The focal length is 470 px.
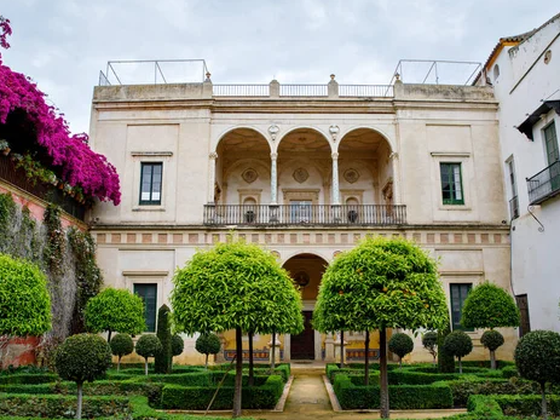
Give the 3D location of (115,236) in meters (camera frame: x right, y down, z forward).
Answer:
(-6.56, 1.06, 18.76)

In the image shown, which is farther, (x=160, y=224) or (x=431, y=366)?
(x=160, y=224)

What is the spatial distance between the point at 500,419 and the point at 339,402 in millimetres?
4259

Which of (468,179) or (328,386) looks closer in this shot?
(328,386)

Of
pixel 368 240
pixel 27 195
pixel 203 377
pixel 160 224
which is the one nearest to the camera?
pixel 368 240

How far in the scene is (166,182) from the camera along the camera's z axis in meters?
19.3

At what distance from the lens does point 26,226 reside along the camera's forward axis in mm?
13941

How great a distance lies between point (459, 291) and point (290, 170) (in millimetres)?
9455

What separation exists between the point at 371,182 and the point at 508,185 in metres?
6.26

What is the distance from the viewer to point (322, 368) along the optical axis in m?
18.6

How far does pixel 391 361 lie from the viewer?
18632 millimetres

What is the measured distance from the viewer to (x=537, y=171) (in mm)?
16334

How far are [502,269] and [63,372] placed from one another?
16658 millimetres

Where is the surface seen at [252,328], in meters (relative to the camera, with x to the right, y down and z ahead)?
(-0.48, 2.06, 8.12)

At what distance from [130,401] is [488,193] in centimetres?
1646

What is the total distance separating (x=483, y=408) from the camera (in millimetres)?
7098

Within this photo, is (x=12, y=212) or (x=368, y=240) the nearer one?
(x=368, y=240)

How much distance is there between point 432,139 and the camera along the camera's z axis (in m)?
19.9

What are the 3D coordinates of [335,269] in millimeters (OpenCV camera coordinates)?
(1020, 1085, 8545)

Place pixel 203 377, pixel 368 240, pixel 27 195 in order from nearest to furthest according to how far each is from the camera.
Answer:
pixel 368 240 → pixel 203 377 → pixel 27 195

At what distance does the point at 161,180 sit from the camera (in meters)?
19.4

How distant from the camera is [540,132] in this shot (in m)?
16.2

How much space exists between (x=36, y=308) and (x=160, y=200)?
31.8ft
